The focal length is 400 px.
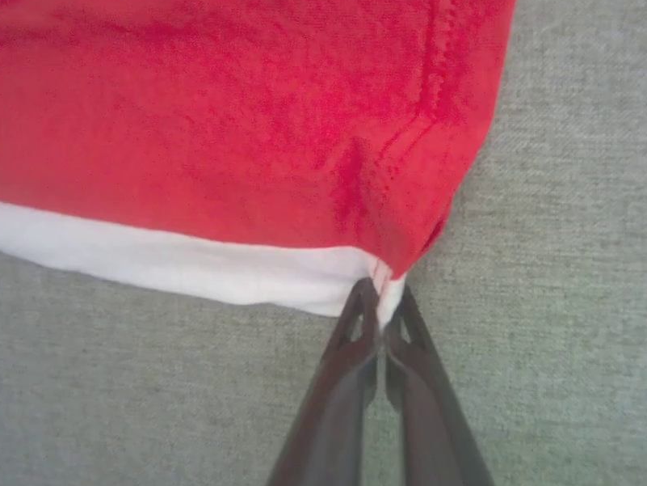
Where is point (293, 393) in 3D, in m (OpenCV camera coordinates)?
(-0.008, 0.040, 0.106)

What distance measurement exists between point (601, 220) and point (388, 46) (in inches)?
2.57

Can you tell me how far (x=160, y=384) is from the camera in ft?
0.373

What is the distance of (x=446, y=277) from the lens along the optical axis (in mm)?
95

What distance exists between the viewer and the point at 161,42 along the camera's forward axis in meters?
0.110

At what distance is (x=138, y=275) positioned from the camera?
0.116m

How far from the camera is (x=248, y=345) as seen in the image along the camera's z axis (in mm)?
108

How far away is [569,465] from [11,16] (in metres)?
0.189

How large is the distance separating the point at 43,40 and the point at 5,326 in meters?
0.083

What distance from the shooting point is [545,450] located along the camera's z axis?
9.1 centimetres

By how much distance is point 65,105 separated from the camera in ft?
0.379

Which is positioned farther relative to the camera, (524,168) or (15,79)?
(15,79)

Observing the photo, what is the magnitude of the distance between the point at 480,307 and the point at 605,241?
3.3 centimetres

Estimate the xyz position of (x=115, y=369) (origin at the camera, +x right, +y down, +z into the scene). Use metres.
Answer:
(-0.058, 0.036, 0.117)

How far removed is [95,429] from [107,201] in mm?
66

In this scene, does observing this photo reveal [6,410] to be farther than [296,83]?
Yes

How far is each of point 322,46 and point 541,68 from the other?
0.173 ft

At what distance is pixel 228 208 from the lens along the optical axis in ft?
0.347

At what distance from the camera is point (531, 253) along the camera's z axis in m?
0.090

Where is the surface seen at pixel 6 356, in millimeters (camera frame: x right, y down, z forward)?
(-95, 34, 127)

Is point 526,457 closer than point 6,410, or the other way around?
point 526,457
